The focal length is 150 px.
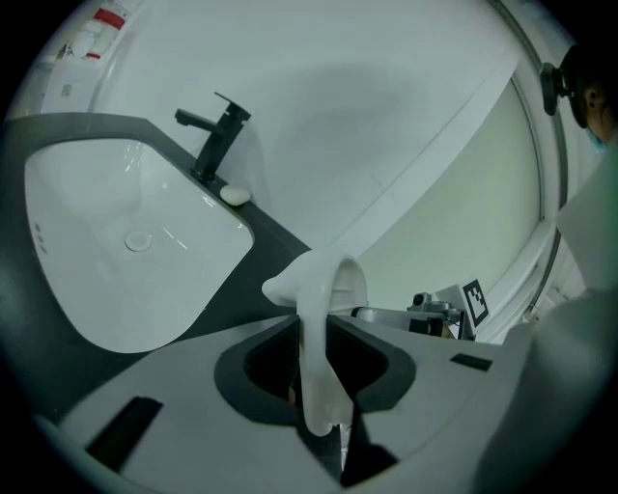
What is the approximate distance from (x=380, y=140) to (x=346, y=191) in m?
0.16

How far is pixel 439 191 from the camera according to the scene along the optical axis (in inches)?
18.47

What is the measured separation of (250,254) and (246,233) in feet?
0.17

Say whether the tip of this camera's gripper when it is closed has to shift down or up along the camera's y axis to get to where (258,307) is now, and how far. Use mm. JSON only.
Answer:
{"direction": "down", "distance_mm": 26}

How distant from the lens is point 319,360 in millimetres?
99

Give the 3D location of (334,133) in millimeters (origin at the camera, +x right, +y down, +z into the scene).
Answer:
(57, -263, 291)

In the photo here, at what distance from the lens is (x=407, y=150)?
29.8 cm

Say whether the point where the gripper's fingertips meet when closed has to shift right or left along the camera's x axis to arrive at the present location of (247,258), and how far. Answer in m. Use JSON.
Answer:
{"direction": "left", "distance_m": 0.108}

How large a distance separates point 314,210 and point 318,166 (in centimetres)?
11.2

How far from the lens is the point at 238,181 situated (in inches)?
13.33

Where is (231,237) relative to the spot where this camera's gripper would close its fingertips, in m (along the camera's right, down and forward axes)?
(-0.143, -0.066, 0.121)

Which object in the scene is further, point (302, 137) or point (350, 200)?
point (350, 200)

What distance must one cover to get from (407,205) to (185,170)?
1.880 ft

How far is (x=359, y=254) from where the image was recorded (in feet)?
1.41

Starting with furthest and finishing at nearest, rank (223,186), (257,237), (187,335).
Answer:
1. (223,186)
2. (257,237)
3. (187,335)

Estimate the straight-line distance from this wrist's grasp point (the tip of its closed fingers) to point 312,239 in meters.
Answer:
0.31

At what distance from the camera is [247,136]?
290 millimetres

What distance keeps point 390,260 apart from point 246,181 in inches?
23.81

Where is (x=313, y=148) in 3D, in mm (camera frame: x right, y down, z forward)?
(7, -230, 307)

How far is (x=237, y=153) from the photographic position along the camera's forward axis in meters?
0.31

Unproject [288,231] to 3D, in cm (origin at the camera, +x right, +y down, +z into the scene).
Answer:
(-6.1, -4.0, 40.0)

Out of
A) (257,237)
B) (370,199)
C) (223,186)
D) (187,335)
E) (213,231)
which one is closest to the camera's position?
(187,335)

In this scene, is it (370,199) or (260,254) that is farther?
(370,199)

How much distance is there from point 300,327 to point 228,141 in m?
0.38

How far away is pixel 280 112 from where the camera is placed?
0.27 metres

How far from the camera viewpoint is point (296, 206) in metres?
0.37

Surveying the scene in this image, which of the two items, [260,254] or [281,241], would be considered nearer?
[260,254]
